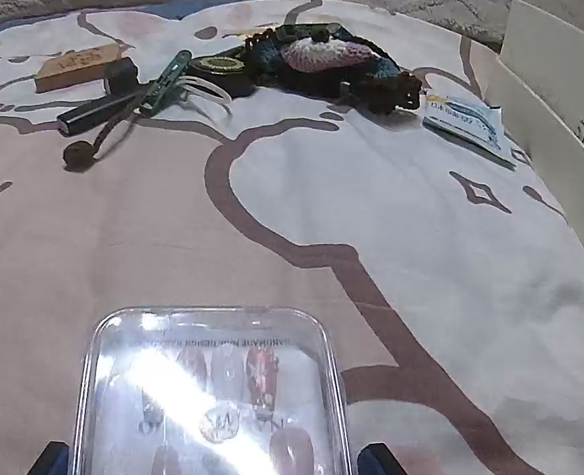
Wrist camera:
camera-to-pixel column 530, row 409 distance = 11.8 cm
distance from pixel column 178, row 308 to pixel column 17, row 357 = 5.9 cm
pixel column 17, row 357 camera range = 11.1 cm
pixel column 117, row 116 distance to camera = 23.9 cm
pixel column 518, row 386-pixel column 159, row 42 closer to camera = pixel column 518, row 386
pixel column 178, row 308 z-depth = 13.2 cm
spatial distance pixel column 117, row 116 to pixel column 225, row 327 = 18.2 cm
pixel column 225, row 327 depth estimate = 12.1 cm
